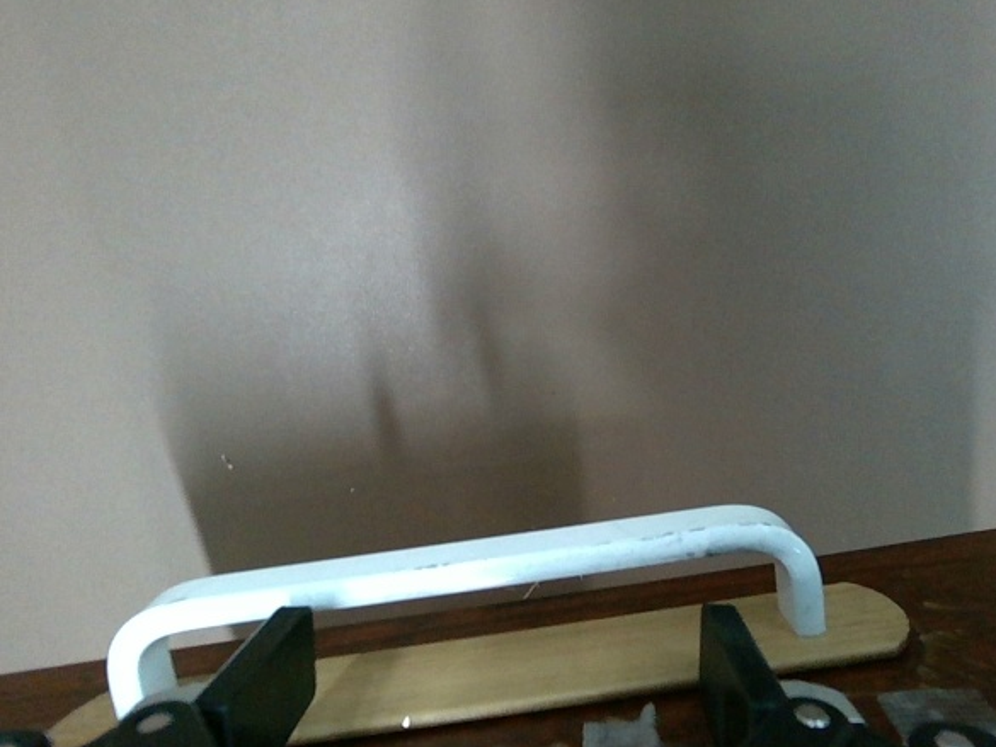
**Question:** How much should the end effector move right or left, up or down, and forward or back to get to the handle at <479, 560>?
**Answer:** left by 0.6 centimetres; up by 2.0 centimetres; back by 1.1 centimetres

